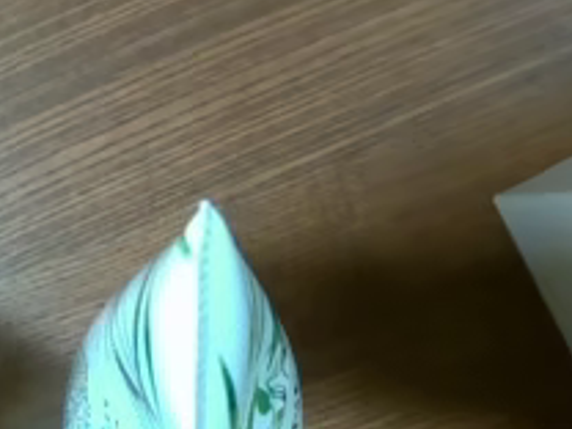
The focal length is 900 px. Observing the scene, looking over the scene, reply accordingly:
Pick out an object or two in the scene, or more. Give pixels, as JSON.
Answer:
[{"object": "white green-printed soft pack", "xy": [188, 356]}]

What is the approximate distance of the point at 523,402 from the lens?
27.9 cm

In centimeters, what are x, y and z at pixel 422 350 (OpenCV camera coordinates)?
(4.0, 4.1, 27.6)

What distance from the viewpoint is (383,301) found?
0.275 meters

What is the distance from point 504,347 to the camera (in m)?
0.278

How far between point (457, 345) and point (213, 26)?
122mm

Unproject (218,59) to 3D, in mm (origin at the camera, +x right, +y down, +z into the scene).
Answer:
(-21, -47, 270)

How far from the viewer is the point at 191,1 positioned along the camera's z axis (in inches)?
10.59

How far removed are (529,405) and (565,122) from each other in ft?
0.284

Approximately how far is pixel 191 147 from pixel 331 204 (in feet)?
0.150

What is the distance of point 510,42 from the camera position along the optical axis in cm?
27.9

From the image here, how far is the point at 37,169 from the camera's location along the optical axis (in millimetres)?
264

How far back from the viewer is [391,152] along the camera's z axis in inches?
10.82

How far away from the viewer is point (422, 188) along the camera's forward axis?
0.276 metres
